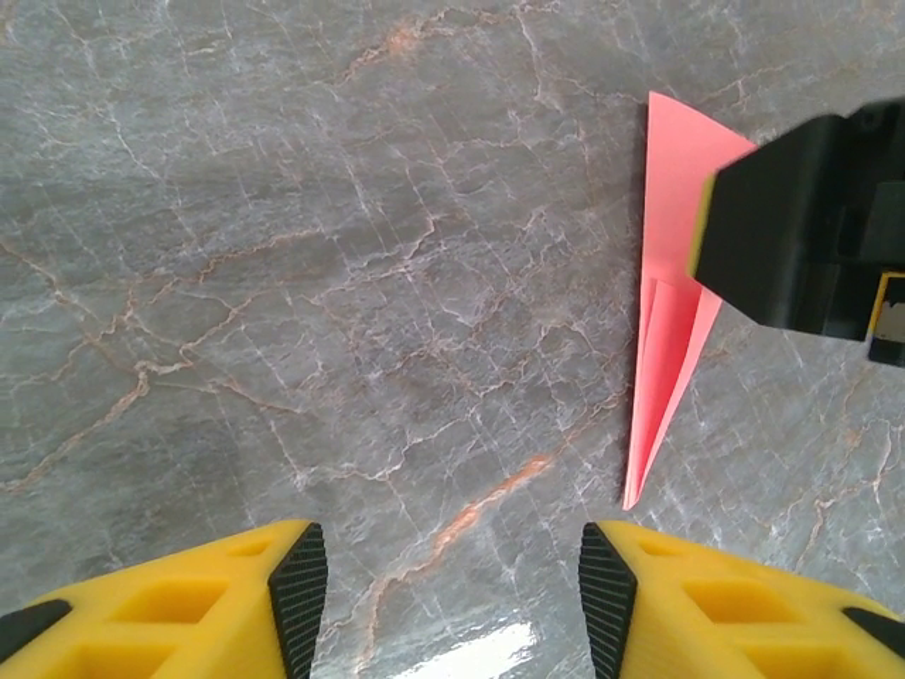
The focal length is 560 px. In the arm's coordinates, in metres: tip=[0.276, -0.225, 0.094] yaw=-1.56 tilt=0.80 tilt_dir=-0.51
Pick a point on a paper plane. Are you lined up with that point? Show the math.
Paper plane: pixel (668, 340)
Going straight down, the gripper lands at: (328, 513)
Gap right in the picture ≈ 0.143 m
Gap up in the picture ≈ 0.065 m
Picture right, in the arm's axes = (cos(yaw), sin(yaw)) = (cos(-1.56), sin(-1.56)) = (0.011, -1.000)
Picture up, in the arm's axes = (-sin(yaw), cos(yaw)) = (1.000, 0.011)
Move = gap right · picture right + gap up · picture up = 0.143 · (0.011, -1.000) + 0.065 · (1.000, 0.011) = (0.067, -0.142) m
Target = tip + move = (0.276, -0.225) + (0.067, -0.142) = (0.343, -0.367) m
Distance to move = √(0.067² + (-0.142)²) = 0.157 m
Lined up (within 0.02 m)? 0.157 ≥ 0.02, so no
